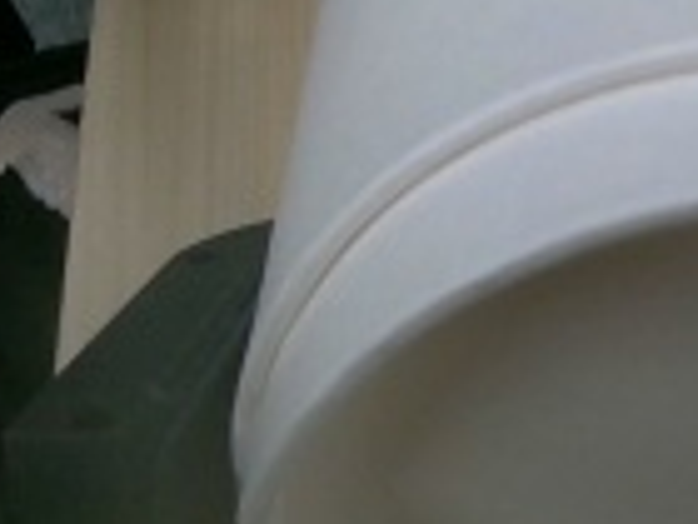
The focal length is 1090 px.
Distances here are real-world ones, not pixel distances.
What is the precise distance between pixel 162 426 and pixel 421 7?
32 mm

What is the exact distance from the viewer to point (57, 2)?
1.175 m

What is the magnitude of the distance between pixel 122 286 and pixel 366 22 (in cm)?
15.5

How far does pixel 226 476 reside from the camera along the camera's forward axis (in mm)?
76

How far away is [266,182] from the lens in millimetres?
227

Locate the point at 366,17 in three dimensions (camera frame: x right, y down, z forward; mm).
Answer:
(2, -18, 79)

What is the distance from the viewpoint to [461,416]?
7.1 centimetres

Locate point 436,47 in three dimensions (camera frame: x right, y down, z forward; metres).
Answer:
(0.006, -0.013, 0.068)

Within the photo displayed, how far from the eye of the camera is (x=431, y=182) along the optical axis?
0.060 metres

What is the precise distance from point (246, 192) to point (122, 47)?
5.4 cm

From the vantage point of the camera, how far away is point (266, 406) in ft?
0.215

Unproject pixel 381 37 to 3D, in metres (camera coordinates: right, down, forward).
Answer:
(0.002, -0.015, 0.075)

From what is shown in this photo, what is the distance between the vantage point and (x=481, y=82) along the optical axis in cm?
6.2

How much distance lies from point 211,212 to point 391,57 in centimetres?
15.9

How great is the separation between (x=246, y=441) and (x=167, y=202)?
0.169m

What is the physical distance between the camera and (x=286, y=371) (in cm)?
6.4

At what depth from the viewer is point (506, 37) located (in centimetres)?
6.3

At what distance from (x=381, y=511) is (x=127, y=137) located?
0.181 meters
